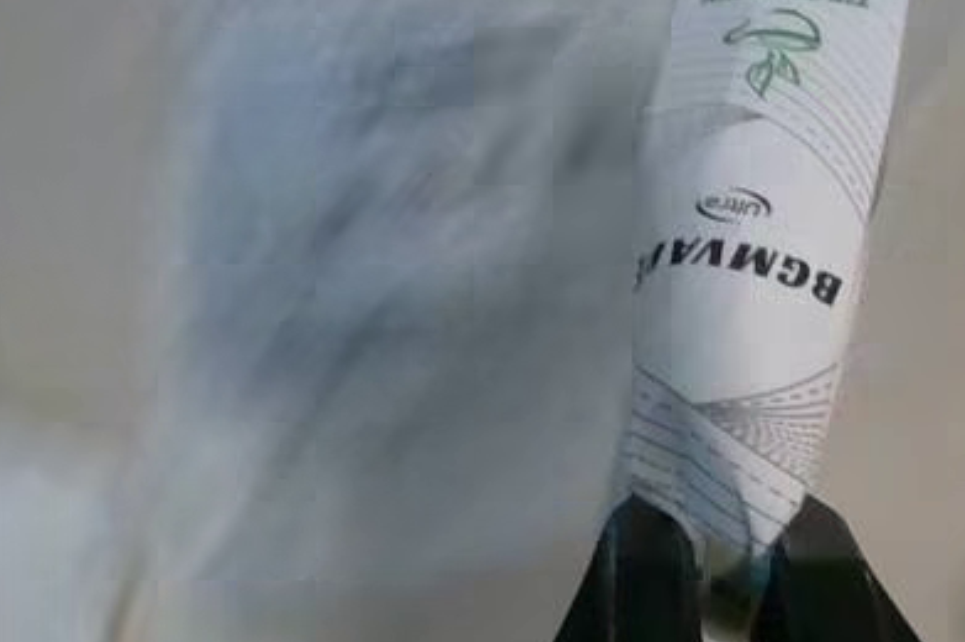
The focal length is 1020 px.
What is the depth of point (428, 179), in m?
0.31
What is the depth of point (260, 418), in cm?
26.0
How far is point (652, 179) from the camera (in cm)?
11.5
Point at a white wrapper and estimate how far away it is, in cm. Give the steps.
Pixel: (771, 104)
Edge pixels: (647, 137), (876, 178)
Size in the image = sqrt((876 - 647)^2 + (178 - 137)^2) = 233 px
Actual size: about 2.6 cm
Distance from the camera = focal length * actual size / size in the image = 1020 * 2.6 / 233 = 11.4 cm
